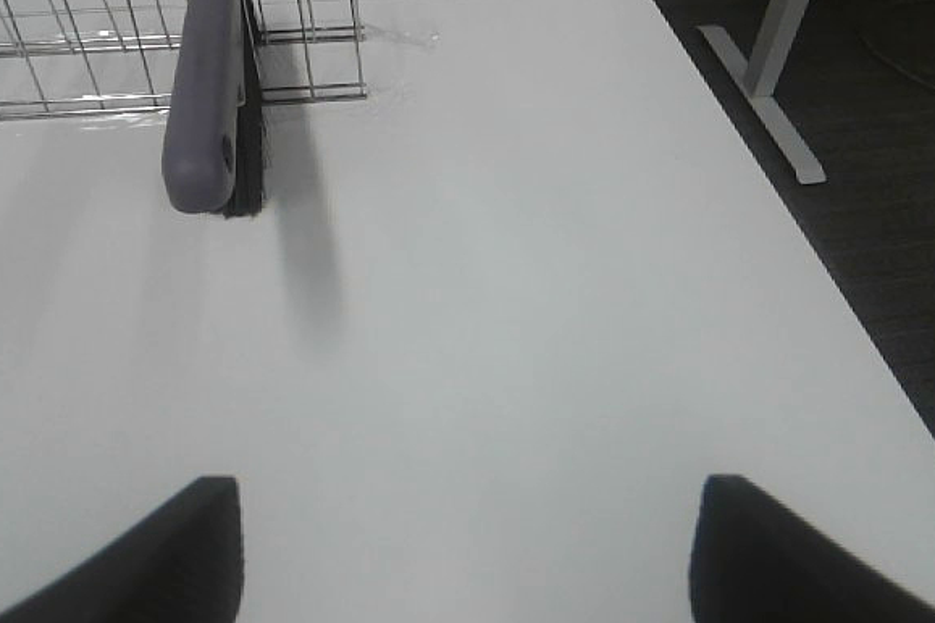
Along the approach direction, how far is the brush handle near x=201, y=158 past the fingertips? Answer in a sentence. Moving straight along its axis, the tool tip reaches the level of the brush handle near x=201, y=158 after 24 centimetres.
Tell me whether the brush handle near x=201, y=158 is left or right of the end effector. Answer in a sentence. The side of the gripper that the brush handle near x=201, y=158 is on is the left.
